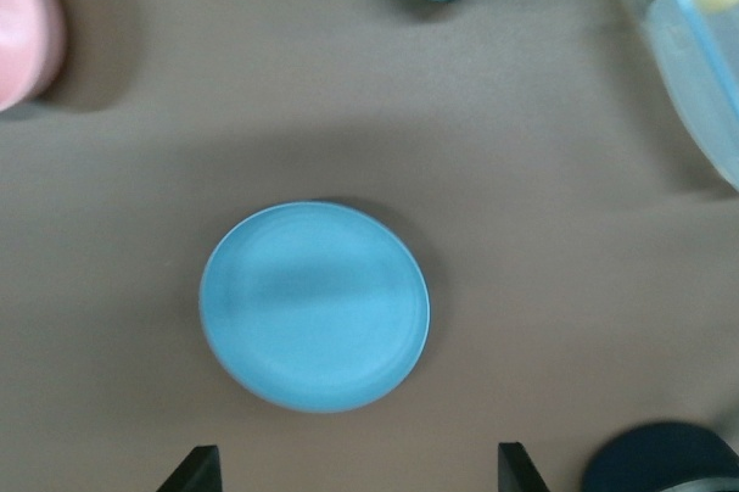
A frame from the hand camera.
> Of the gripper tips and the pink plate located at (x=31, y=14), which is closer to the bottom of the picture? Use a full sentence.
The gripper tips are closer to the bottom edge than the pink plate located at (x=31, y=14).
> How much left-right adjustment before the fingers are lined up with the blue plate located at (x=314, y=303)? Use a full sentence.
The left/right displacement of the blue plate located at (x=314, y=303) relative to the tool tip is 0.057 metres left.
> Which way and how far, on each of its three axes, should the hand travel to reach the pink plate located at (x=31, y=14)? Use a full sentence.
The arm brings its fingertips to the pink plate located at (x=31, y=14) by translating the gripper 0.250 metres left, 0.230 metres up and 0.207 metres forward.
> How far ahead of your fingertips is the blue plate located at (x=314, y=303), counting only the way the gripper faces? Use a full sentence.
The approach depth from the fingertips to the blue plate located at (x=314, y=303) is about 0.266 metres.
